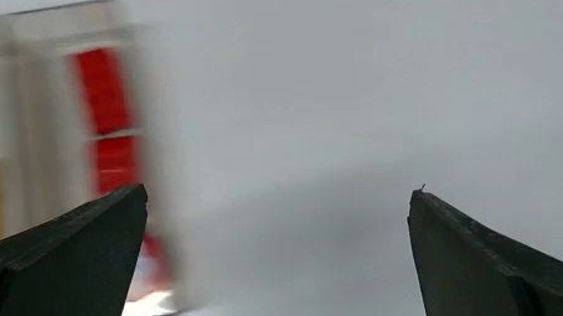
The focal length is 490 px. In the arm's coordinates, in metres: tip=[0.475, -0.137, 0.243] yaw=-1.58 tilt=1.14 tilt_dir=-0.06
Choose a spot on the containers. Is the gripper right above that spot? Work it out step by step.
Containers: pixel (34, 79)
Going straight down, the gripper lands at: (252, 244)
Error right in the image ≈ -0.175 m
Error up in the image ≈ 0.122 m
Image right, in the arm's axes = (cos(yaw), sin(yaw)) = (cos(-1.58), sin(-1.58)) = (-0.009, -1.000)
Image up, in the arm's axes = (-sin(yaw), cos(yaw)) = (1.000, -0.009)
Move = error right × image right + error up × image up = -0.175 × (-0.009, -1.000) + 0.122 × (1.000, -0.009) = (0.124, 0.174) m
New position = tip + move = (0.475, -0.137) + (0.124, 0.174) = (0.599, 0.037) m
Distance to move = √(0.124² + 0.174²) = 0.214 m
Lined up (within 0.02 m)? 0.214 ≥ 0.02, so no
